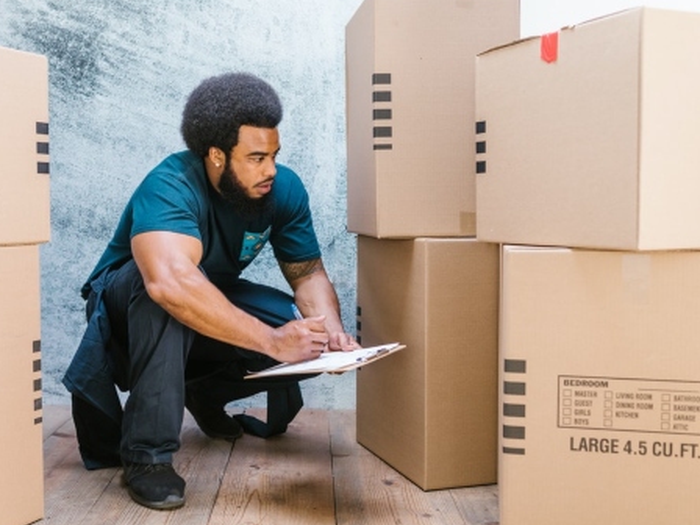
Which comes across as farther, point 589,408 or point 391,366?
point 391,366

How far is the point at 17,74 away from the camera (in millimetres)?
1493

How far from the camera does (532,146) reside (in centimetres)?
149

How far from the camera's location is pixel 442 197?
1.90 m

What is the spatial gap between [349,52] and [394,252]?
0.48 metres

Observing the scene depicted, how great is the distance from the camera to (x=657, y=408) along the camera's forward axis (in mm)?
1411

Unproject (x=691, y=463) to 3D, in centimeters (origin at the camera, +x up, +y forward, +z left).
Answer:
(-30, 141, -51)

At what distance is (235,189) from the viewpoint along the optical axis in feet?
6.51

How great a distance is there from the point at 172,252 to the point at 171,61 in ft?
3.03

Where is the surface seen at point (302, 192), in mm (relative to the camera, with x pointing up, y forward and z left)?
(165, 2144, 114)

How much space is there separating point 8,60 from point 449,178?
897mm

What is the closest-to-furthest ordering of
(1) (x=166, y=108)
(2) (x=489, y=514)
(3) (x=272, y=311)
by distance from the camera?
1. (2) (x=489, y=514)
2. (3) (x=272, y=311)
3. (1) (x=166, y=108)

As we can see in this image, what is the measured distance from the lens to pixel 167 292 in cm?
174

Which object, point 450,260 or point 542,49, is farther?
point 450,260

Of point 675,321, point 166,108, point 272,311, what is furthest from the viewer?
point 166,108

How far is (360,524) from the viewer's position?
167 cm

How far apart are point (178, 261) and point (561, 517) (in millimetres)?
836

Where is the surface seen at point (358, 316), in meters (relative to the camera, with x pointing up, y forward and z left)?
(-0.13, 2.25, -0.02)

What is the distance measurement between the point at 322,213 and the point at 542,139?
1.19 meters

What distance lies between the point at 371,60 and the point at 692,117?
29.3 inches

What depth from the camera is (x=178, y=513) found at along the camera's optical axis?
5.59 ft

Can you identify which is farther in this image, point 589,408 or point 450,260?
point 450,260

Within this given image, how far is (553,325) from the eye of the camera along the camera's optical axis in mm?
1428
